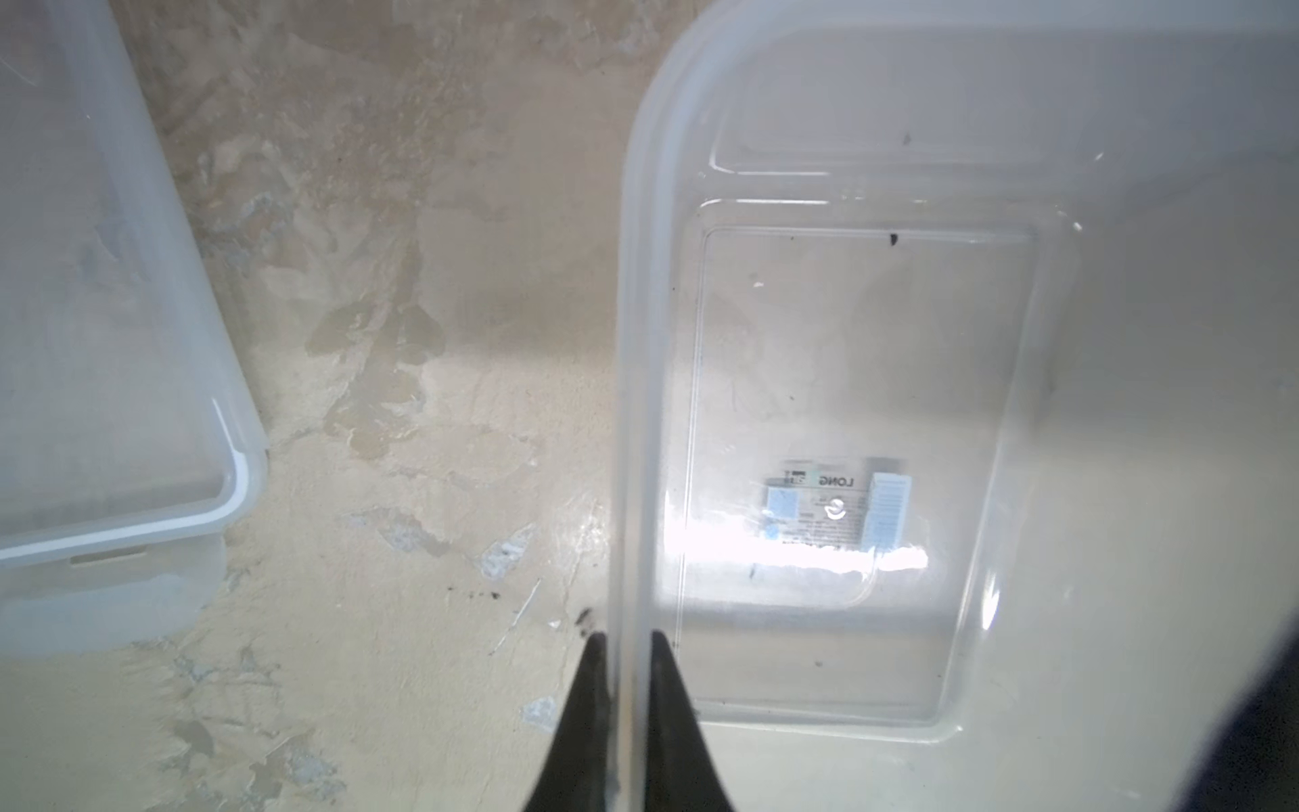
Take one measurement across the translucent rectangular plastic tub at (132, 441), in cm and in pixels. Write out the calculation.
Physical size ≈ 19.5 cm
Edges: (132, 74), (132, 639)
Size in pixels = 639 − 74 = 565 px
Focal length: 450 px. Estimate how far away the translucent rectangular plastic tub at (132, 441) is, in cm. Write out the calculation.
Depth = focal length × physical size ÷ size in pixels = 450 × 19.5 ÷ 565 = 15.5 cm
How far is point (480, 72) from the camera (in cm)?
13.7
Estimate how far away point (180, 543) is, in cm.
17.2
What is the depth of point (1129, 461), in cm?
15.6
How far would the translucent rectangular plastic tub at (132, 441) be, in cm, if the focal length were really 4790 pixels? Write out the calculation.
Depth = focal length × physical size ÷ size in pixels = 4790 × 19.5 ÷ 565 = 165.3 cm
